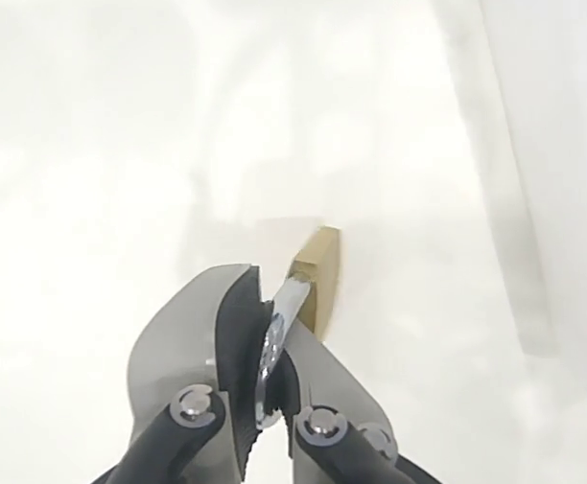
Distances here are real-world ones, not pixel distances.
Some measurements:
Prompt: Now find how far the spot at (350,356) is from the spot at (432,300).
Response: I'd say 0.037 metres.

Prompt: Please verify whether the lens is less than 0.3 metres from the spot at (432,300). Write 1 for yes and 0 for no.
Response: 1

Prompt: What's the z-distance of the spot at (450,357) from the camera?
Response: The depth is 0.181 metres.

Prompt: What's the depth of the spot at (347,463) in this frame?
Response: The spot at (347,463) sits about 0.077 metres away.

